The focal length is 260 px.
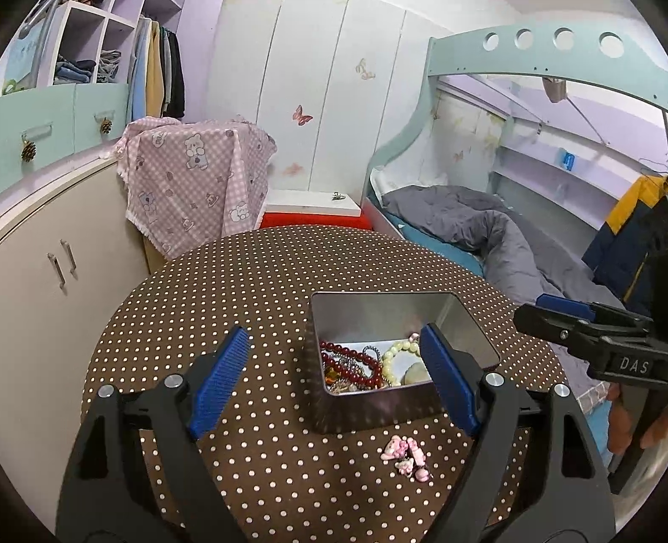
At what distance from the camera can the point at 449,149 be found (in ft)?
5.417

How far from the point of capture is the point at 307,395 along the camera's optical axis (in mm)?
198

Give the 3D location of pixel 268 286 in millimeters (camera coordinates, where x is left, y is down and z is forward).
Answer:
(79, 18, 307)

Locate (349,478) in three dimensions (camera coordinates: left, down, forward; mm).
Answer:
(-11, 147, 141)

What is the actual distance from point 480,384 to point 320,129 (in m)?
1.650

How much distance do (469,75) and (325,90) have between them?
0.870 meters

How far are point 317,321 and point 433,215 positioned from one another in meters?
1.232

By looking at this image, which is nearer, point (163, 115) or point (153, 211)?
point (153, 211)

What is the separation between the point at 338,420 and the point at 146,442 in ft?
0.483

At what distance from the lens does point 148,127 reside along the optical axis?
708mm

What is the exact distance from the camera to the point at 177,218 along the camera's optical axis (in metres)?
0.846

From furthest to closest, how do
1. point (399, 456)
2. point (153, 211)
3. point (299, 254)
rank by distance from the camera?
point (153, 211) → point (299, 254) → point (399, 456)

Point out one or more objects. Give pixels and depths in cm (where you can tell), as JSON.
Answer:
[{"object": "red bead string", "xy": [354, 364]}, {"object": "pale bead bracelet", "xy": [396, 351]}, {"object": "pink checked cloth", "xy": [193, 180], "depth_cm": 79.4}, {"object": "open metal tin", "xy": [472, 323], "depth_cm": 20.6}, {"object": "low cabinet", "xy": [37, 268]}, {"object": "round polka-dot table", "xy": [257, 290], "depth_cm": 29.7}]

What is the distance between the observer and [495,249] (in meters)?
0.945

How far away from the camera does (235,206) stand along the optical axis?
83.8 cm

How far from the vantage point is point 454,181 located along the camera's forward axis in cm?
180.6

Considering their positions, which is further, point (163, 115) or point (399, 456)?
point (163, 115)

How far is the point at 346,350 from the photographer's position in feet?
0.779
